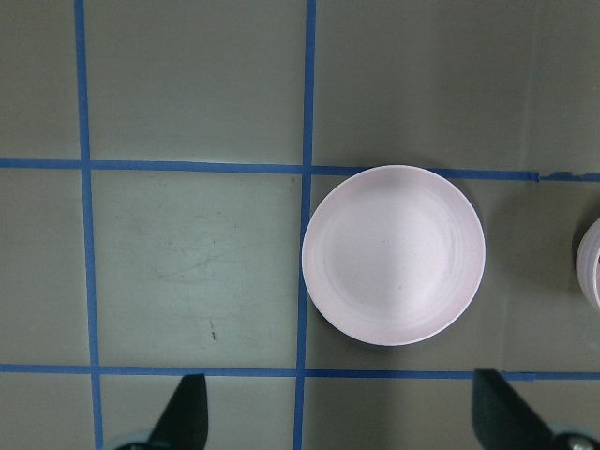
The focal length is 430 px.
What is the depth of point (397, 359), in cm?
52.0
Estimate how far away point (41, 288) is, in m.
0.495
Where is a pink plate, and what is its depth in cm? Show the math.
Location: (395, 244)
Opposite edges: (302, 255), (484, 255)
Span in the image = 484 - 302 = 182 px
Actual span: about 20.0 cm
Distance = focal length * actual span / span in the image = 430 * 20.0 / 182 = 47.3 cm
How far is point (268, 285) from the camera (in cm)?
50.1
